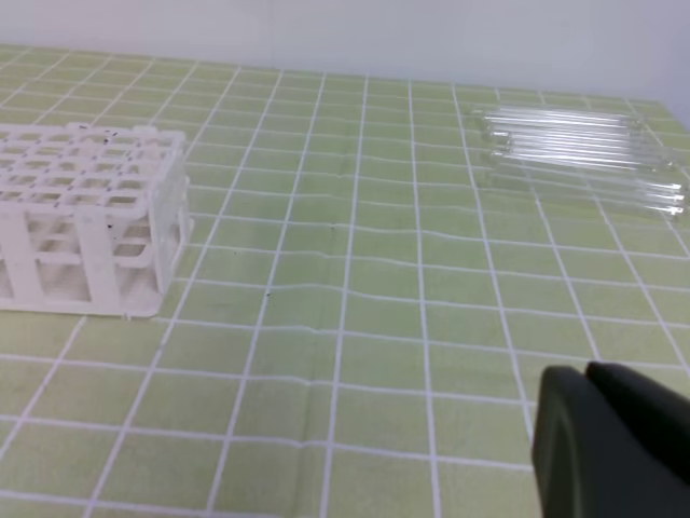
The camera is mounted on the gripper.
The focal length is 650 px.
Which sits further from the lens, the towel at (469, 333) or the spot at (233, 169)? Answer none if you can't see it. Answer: none
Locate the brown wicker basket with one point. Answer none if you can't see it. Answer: none
